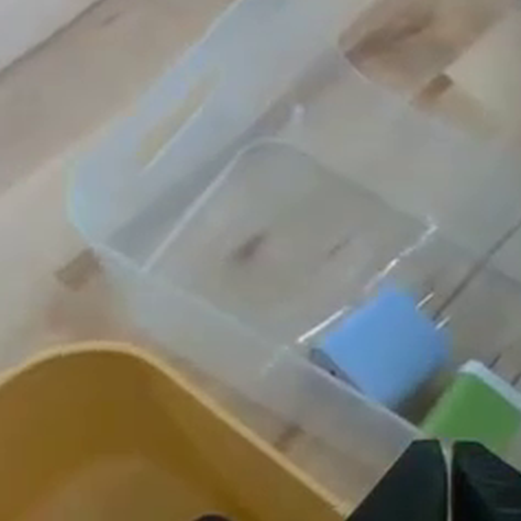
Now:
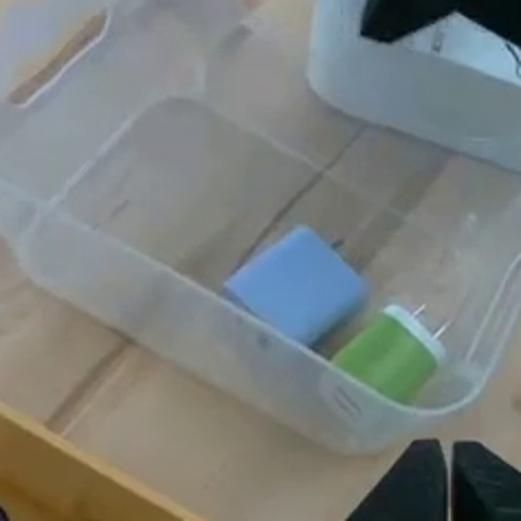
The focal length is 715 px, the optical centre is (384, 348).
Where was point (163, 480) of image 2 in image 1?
hidden
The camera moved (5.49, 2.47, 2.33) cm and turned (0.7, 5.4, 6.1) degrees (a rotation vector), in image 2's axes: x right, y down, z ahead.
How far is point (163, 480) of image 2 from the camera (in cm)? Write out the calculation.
Same point in image 1: hidden, so can't triangulate
Depth: about 26.9 cm
